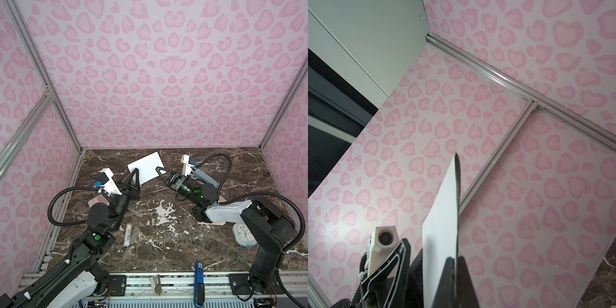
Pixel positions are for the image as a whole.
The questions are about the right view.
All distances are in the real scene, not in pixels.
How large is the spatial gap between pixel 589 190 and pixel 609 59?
0.374 m

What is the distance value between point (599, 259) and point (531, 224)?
208 millimetres

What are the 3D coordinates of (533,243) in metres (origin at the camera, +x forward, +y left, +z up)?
(0.582, -0.235, -0.276)

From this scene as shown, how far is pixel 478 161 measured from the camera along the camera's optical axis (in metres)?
0.668

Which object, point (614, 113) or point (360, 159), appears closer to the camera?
point (614, 113)

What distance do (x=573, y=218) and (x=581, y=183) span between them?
0.111 metres

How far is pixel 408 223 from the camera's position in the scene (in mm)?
646

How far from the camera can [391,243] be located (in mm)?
246

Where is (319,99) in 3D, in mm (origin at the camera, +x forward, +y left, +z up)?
(2098, 1814, 644)

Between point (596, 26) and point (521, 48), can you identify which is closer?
point (596, 26)

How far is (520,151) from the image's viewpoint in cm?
65.7

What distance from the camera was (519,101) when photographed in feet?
2.295

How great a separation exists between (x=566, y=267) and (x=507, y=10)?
2.433ft

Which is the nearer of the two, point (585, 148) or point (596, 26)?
point (596, 26)

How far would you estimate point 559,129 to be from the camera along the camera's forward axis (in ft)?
2.154

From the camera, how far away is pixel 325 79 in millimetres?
1987

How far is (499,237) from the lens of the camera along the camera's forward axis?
1.966ft
